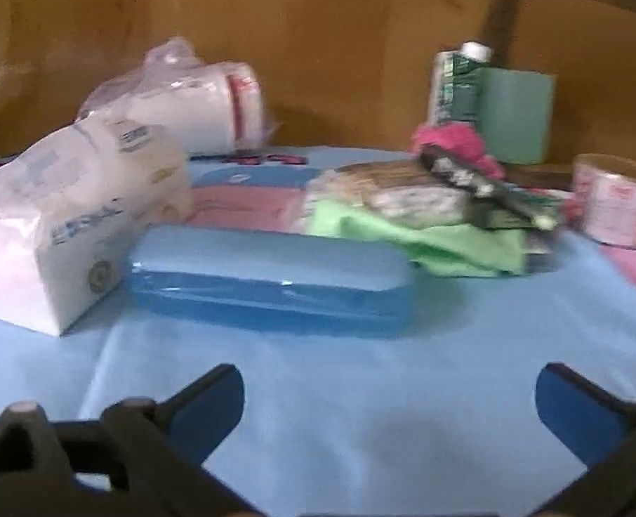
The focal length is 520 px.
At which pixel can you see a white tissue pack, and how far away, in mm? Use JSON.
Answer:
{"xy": [55, 216], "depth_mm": 221}

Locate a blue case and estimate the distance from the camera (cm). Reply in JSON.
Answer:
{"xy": [273, 283], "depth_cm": 23.9}

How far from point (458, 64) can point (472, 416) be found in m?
0.408

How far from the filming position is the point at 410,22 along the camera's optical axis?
53.9 centimetres

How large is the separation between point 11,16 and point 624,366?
676 millimetres

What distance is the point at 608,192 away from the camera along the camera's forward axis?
1.148 feet

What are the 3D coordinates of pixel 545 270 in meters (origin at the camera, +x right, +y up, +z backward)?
(0.148, -0.009, -0.319)

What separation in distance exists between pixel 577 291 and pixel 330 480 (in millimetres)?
207

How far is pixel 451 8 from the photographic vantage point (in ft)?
1.748

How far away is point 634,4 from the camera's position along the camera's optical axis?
0.513 metres

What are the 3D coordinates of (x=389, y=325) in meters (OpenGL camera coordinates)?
(0.034, -0.033, -0.251)

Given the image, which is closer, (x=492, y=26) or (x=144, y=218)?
(x=144, y=218)

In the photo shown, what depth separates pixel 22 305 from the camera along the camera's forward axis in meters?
0.228

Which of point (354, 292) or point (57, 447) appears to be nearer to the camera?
point (57, 447)

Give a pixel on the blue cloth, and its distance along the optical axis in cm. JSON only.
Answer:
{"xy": [385, 399], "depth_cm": 21.4}

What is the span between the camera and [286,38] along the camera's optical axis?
53.8 centimetres

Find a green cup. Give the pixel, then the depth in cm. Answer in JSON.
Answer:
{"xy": [515, 111], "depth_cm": 51.1}

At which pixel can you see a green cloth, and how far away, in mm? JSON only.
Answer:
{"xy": [441, 237], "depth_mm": 290}

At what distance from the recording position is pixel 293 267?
24.3 cm

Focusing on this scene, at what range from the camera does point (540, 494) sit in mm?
167

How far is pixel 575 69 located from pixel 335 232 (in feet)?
1.470

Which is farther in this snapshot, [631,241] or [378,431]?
[631,241]
